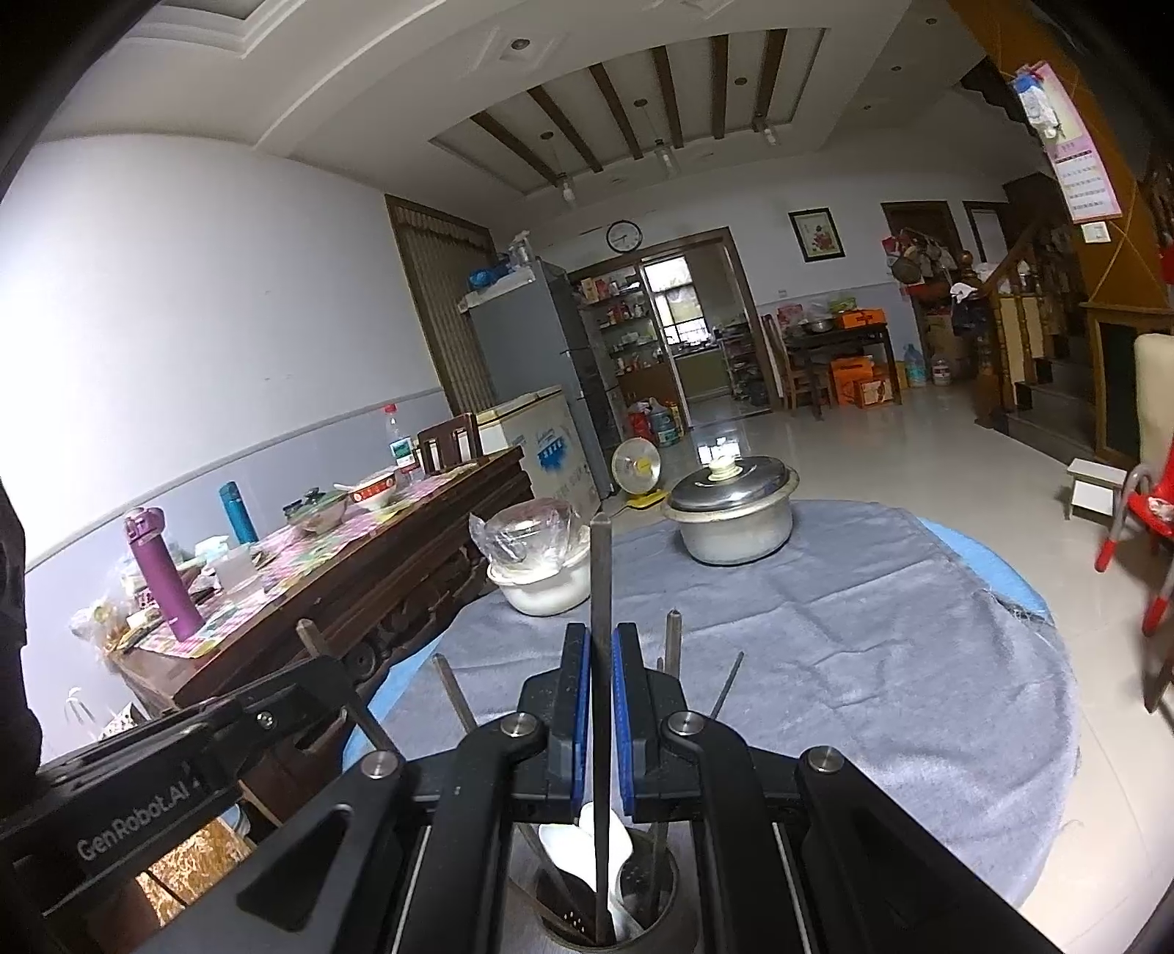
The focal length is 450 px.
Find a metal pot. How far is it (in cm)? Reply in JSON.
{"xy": [731, 508], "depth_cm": 59.4}
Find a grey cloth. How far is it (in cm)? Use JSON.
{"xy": [882, 654], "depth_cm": 36.5}
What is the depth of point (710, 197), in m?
3.651
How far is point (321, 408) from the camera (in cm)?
166.1
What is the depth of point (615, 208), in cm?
389.7
